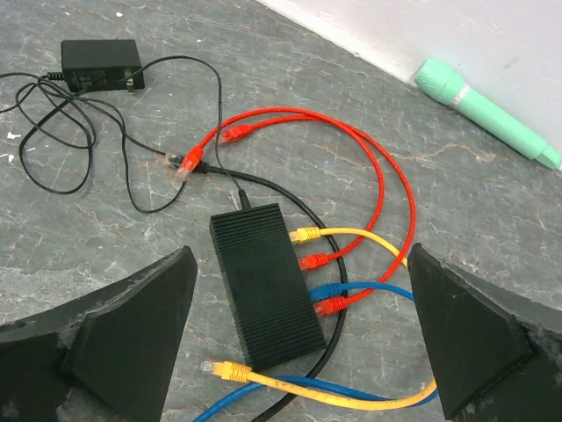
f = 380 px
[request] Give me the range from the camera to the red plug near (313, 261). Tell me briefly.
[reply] Looks like 35.6 centimetres.
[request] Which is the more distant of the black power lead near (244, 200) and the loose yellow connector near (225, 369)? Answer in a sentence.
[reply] That's the black power lead.
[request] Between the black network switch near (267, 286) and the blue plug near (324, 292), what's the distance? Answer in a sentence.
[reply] My estimate is 5.4 centimetres.
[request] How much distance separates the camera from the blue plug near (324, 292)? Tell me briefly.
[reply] Depth: 34.3 centimetres.
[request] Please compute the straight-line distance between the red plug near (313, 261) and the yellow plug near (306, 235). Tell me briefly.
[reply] About 2.7 centimetres apart.
